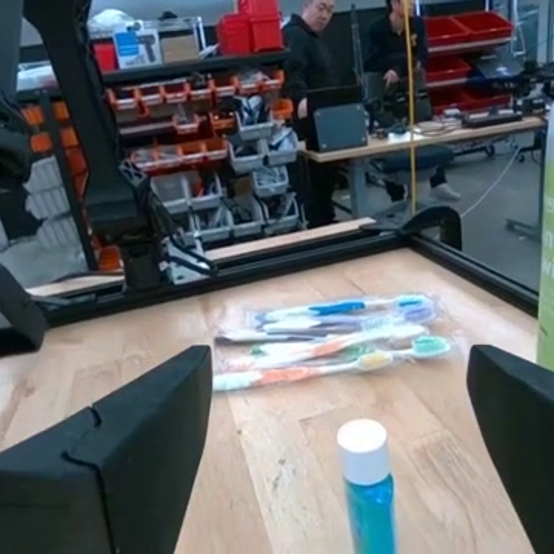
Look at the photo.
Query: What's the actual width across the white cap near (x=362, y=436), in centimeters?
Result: 2.1cm.
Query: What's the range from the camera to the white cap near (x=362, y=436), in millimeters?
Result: 226mm.
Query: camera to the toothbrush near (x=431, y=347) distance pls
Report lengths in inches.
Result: 17.3in.
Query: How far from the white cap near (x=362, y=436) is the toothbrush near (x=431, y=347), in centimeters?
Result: 23.2cm.
